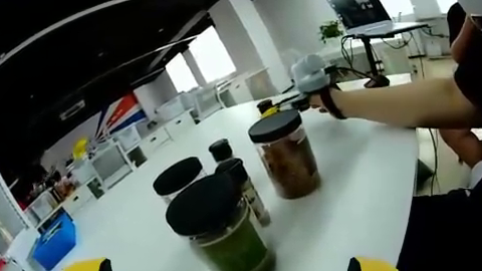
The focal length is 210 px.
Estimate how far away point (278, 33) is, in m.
4.557
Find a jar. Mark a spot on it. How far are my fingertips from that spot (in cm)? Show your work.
Where the fingertips would meet: at (225, 242), depth ≈ 12.4 cm
Jar: at (278, 136), depth ≈ 28.4 cm
Forward = object depth - fingertip depth = 28.4 - 12.4 = 16.0 cm
Right of the fingertips ≈ 7.0 cm
Down from the fingertips ≈ -8.4 cm
Straight-line distance = √(forward² + right² + down²) = √(16.0² + 7.0² + (-8.4)²) = 19.4 cm
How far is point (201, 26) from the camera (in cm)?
498.0
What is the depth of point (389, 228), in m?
0.189
